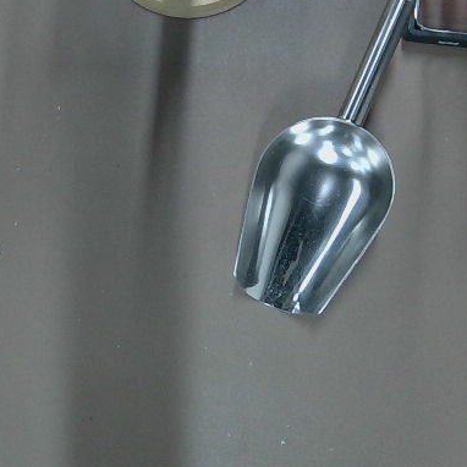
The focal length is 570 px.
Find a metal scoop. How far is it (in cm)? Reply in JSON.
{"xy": [316, 213], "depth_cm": 40.2}
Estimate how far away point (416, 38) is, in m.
0.434
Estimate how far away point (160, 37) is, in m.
0.443
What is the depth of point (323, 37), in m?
0.440
